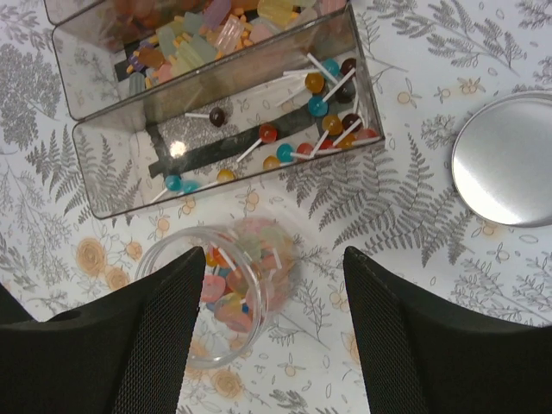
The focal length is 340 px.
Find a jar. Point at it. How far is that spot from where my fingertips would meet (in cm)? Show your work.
Where the fingertips would meet: at (273, 254), depth: about 14.9 cm
Jar: at (250, 266), depth: about 19.5 cm
Forward = object depth - fingertip depth = 19.5 - 14.9 = 4.6 cm
Right of the fingertips: about -1.3 cm
Down from the fingertips: about 1.3 cm
Total distance = sqrt(forward^2 + right^2 + down^2) = sqrt(4.6^2 + (-1.3)^2 + 1.3^2) = 5.0 cm
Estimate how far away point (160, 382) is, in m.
0.095
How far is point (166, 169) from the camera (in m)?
0.312
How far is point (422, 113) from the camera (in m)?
0.240
